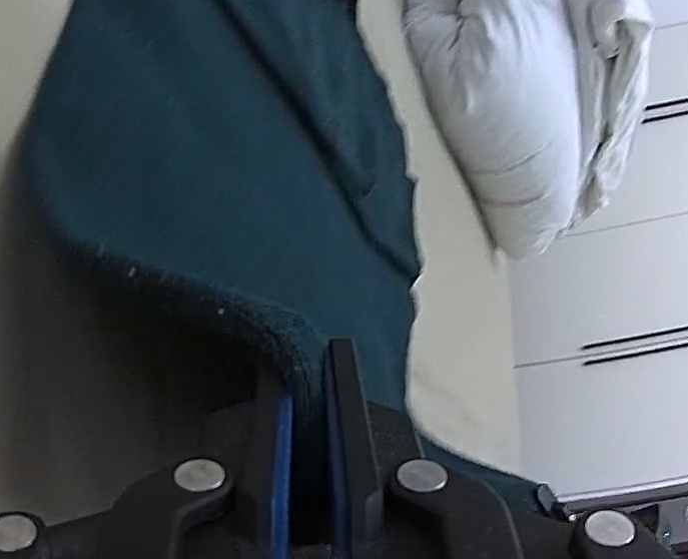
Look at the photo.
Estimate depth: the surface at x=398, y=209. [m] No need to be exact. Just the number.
0.6
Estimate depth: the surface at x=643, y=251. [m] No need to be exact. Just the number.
2.2
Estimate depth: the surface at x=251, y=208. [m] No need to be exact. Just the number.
0.3
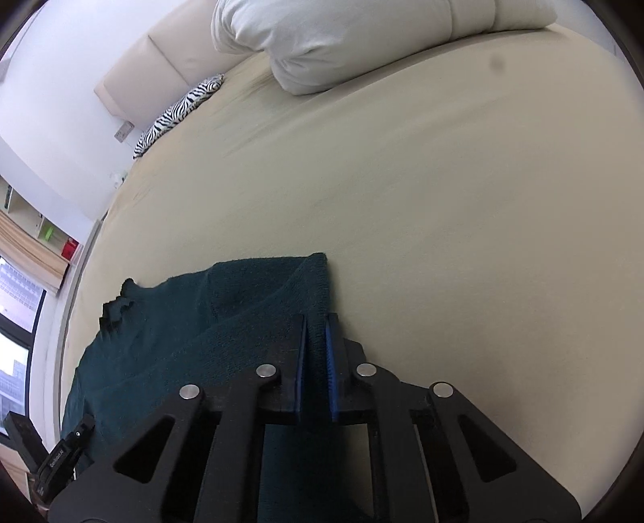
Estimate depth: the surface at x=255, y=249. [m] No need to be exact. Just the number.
0.2
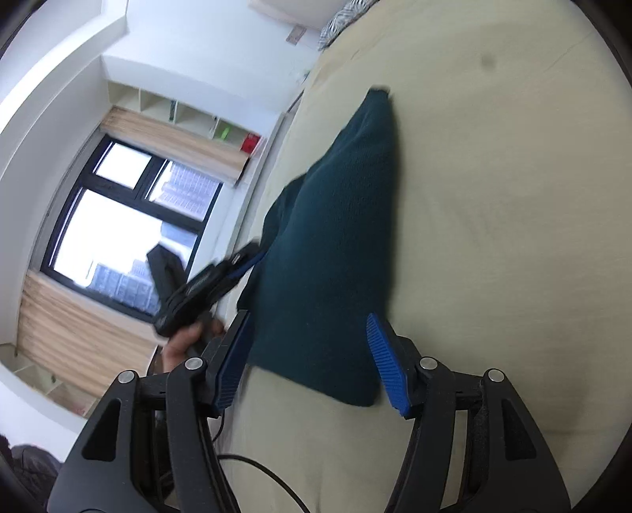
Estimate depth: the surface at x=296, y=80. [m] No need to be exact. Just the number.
1.6
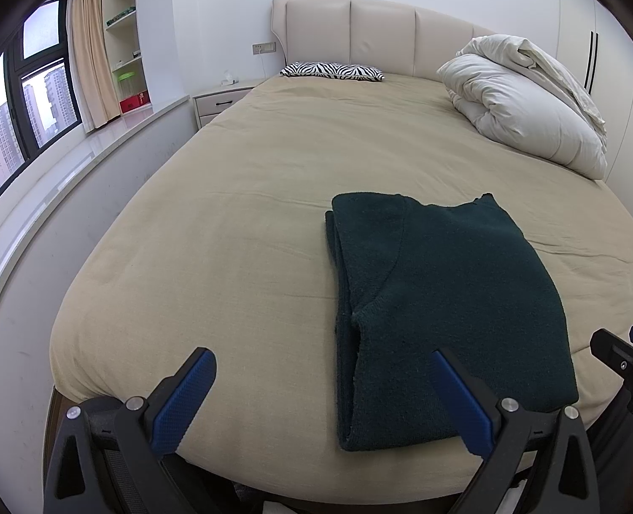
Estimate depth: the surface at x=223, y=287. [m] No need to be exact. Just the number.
0.2
